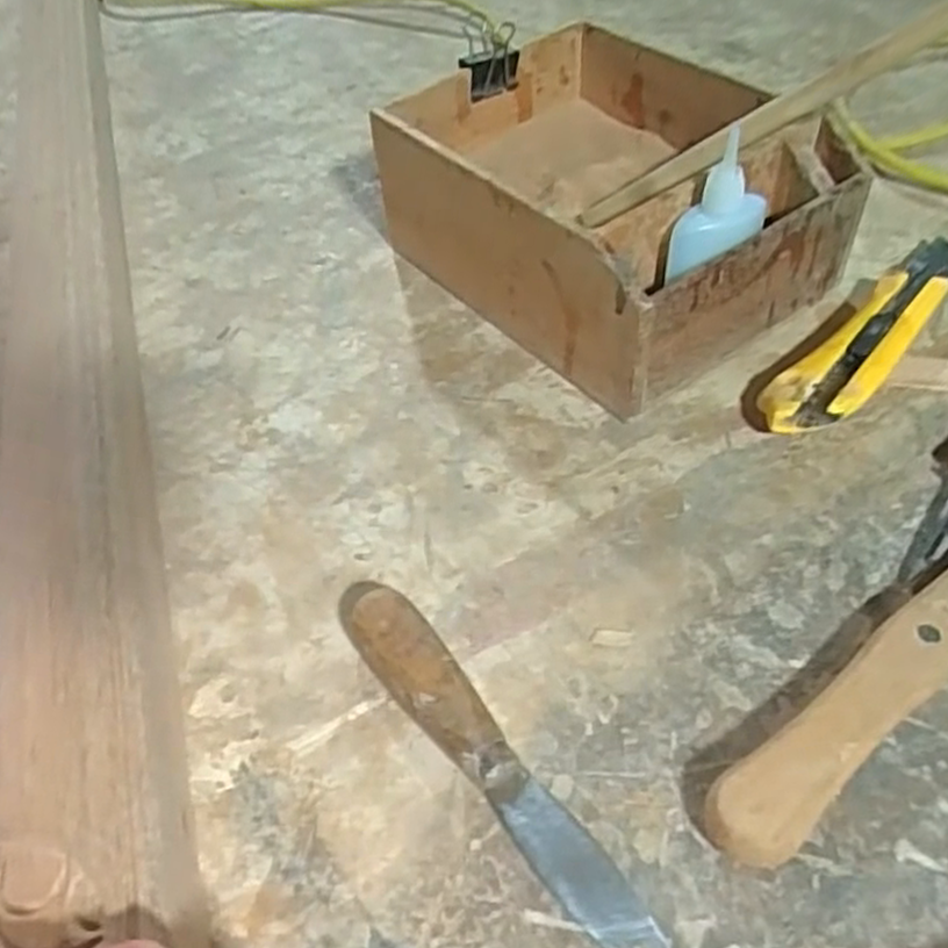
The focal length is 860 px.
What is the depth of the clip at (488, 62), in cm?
46.7
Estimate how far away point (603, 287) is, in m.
0.402
